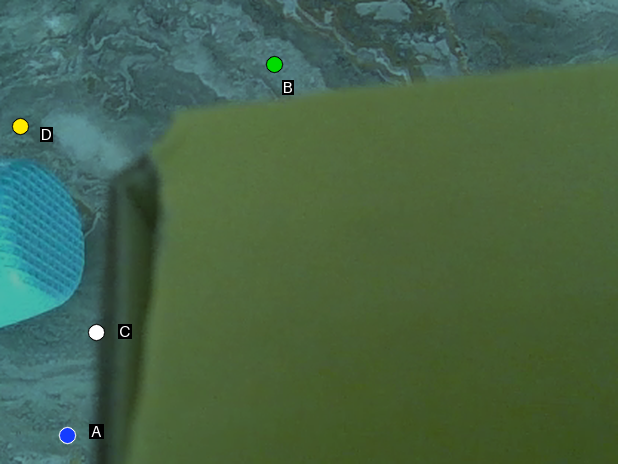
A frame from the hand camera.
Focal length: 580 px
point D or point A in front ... point A
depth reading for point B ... 17.7 cm
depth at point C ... 15.8 cm
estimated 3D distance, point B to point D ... 8.0 cm
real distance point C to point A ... 2.7 cm
